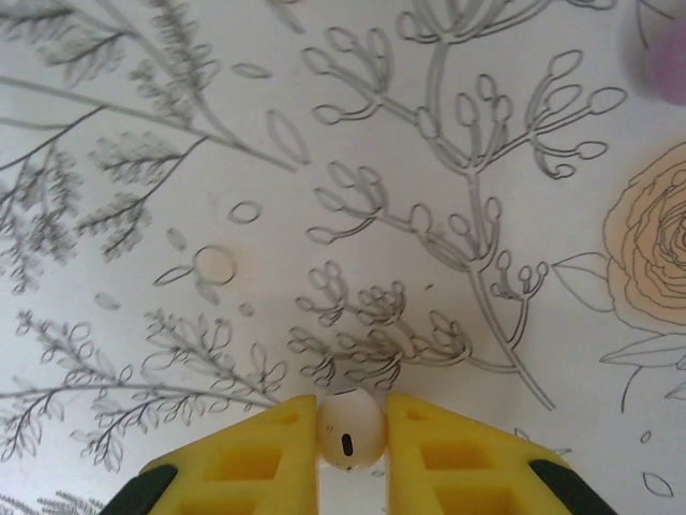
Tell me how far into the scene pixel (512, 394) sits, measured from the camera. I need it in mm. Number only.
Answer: 93
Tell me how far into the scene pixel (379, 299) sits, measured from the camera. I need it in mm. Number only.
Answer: 88
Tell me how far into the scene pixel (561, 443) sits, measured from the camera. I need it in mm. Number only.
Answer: 96
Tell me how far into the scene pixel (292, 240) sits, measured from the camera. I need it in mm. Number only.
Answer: 85
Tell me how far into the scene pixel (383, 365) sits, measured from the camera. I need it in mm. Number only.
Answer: 93
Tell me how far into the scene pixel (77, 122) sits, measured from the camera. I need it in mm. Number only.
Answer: 81
